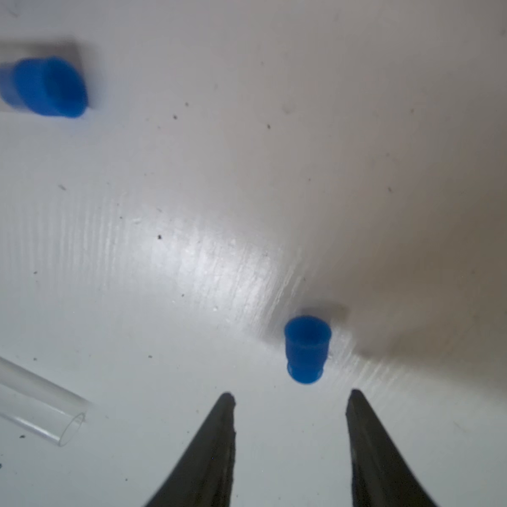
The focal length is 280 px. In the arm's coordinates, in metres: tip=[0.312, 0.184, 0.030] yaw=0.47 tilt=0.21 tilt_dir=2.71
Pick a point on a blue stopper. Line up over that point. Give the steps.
Blue stopper: pixel (307, 331)
Going straight down, the gripper lands at: (291, 379)
Offset right in the image ~ 0.005 m
Offset up in the image ~ 0.017 m
Image right, in the arm's axes = (cos(yaw), sin(yaw)) = (cos(0.47), sin(0.47)) = (0.892, 0.453)
Image up, in the arm's axes = (-sin(yaw), cos(yaw)) = (-0.453, 0.892)
Move = offset right * image right + offset up * image up = 0.005 * (0.892, 0.453) + 0.017 * (-0.453, 0.892) = (-0.003, 0.017) m
New position = tip + move = (0.312, 0.184) + (-0.003, 0.017) = (0.309, 0.201) m
Length of the move = sqrt((-0.003)**2 + 0.017**2) = 0.017 m
Lined up to begin with (within 0.02 m)? 0.017 < 0.02, so yes
